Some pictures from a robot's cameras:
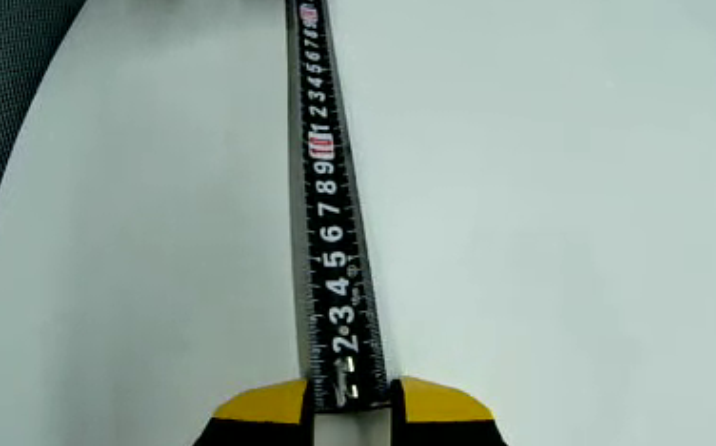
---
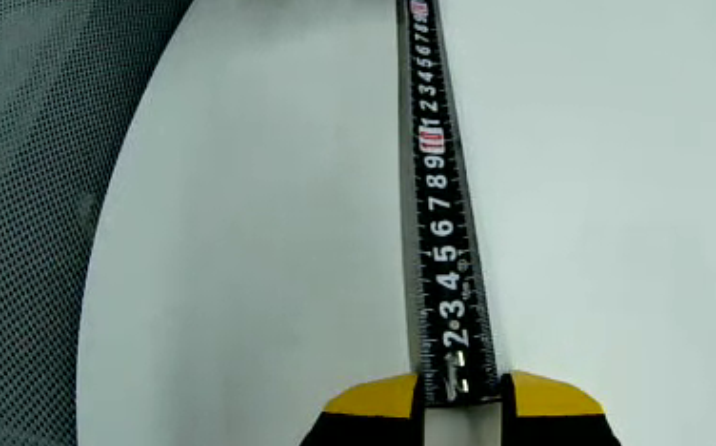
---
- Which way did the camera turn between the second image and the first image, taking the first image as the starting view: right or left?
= left
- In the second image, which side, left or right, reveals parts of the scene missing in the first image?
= left
